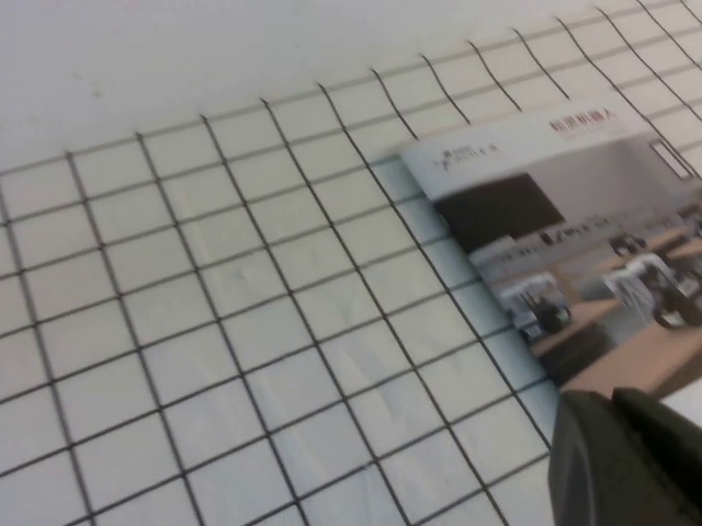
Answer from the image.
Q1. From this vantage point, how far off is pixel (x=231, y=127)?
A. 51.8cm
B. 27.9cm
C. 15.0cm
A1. A

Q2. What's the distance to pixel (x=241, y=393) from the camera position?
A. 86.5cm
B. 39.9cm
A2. B

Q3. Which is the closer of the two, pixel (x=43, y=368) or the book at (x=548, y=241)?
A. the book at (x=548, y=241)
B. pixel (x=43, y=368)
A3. B

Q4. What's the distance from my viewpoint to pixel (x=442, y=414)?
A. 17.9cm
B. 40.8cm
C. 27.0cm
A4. B

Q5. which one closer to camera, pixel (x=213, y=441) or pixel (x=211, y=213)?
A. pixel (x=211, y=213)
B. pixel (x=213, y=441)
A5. B

